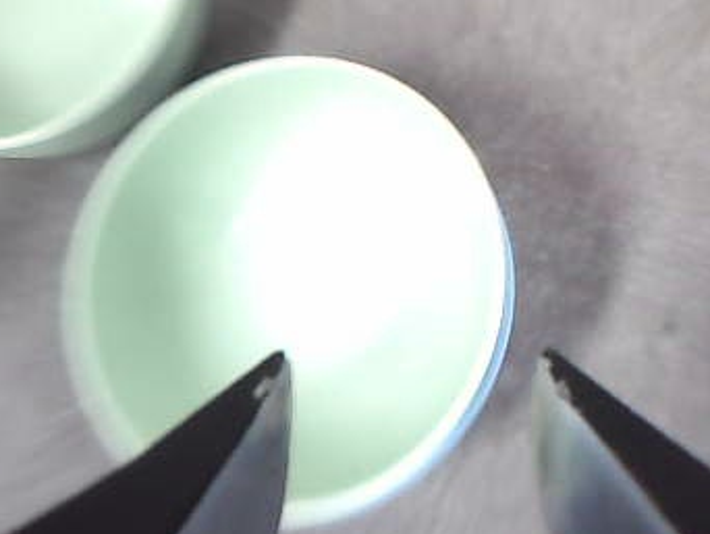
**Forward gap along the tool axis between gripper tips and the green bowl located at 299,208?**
20.2 cm

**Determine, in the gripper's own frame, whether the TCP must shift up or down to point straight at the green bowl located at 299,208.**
down

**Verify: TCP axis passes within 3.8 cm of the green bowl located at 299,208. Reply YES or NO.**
NO

